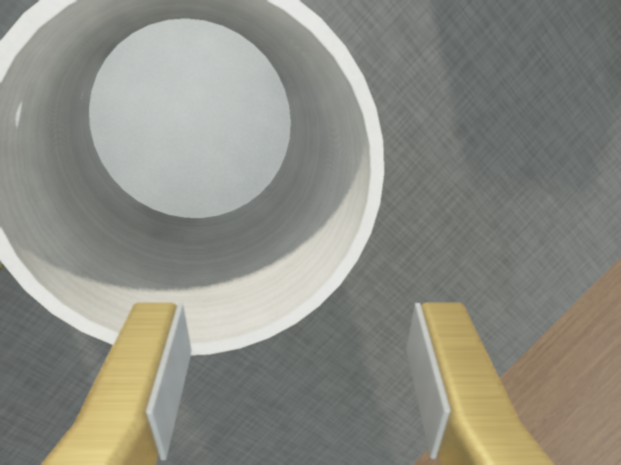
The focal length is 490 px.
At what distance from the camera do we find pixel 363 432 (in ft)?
0.874

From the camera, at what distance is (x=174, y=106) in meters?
0.187

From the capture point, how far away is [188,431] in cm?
24.1

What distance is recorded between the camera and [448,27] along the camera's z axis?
204 millimetres

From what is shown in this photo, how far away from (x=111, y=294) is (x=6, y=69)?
5.6cm

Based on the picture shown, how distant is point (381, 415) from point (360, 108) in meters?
0.207

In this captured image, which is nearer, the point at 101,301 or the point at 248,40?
the point at 101,301

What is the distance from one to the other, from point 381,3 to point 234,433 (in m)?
0.212

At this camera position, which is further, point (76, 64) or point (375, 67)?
point (375, 67)

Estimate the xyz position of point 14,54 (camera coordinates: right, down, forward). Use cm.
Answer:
(-5.2, -3.1, 8.6)

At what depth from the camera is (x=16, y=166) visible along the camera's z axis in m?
0.106

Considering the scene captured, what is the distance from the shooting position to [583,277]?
0.869 feet

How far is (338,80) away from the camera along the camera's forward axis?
10.9 centimetres

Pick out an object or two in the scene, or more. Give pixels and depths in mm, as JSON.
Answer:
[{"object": "mug", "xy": [183, 163], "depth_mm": 194}]

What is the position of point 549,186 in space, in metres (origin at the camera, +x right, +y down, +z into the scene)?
(0.118, -0.023, 0.241)

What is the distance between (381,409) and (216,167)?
0.159m

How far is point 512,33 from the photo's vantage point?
21.1 cm

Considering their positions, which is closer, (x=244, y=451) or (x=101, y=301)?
(x=101, y=301)
